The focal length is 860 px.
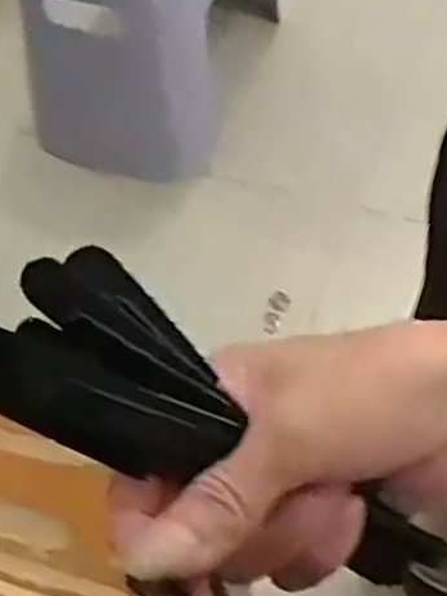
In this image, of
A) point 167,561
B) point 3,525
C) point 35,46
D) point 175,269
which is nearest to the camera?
point 167,561

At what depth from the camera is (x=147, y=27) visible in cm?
91.4

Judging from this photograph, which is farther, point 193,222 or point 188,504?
point 193,222

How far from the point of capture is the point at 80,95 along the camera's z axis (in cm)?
99.3

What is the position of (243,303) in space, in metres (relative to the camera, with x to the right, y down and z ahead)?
(0.026, 0.008, 1.098)

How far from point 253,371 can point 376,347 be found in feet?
0.126

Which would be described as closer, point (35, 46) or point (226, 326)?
point (35, 46)

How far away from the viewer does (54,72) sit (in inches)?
38.71

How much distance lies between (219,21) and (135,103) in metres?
0.296

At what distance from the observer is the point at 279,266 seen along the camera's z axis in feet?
3.473

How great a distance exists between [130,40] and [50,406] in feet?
2.442

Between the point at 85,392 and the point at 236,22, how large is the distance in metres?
1.052

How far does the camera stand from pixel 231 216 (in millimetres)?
1044

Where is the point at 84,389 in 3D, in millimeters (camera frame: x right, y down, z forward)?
(-40, 26, 246)

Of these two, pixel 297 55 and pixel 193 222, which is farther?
pixel 297 55

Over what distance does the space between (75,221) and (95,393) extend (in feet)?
2.848

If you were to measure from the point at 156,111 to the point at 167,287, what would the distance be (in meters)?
0.230

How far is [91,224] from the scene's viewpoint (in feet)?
3.565

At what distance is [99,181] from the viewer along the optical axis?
3.505 feet

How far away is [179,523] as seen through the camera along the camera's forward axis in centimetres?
23.2

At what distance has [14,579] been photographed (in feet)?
1.209

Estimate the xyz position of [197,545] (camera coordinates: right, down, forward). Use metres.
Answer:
(-0.007, 0.067, 0.229)

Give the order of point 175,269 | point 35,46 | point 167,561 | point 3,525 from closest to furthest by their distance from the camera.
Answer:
point 167,561 → point 3,525 → point 35,46 → point 175,269
